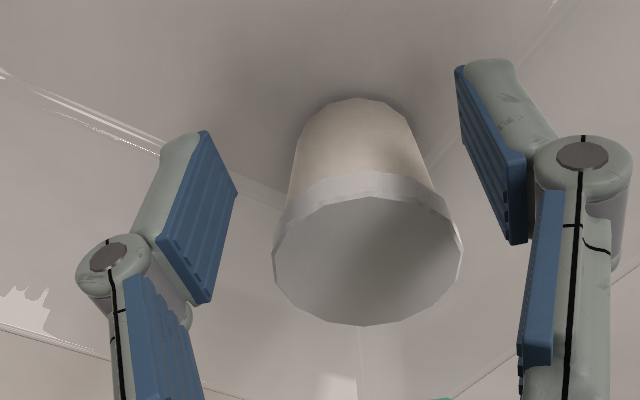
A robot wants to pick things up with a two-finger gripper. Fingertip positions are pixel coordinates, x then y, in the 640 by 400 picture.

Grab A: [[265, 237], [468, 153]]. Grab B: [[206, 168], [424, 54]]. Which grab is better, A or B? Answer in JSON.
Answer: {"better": "A", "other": "slips"}

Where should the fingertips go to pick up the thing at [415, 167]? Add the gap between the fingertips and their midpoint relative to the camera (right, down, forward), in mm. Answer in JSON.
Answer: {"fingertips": [[246, 209], [478, 188]], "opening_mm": 75, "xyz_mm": [13, 0, 162]}

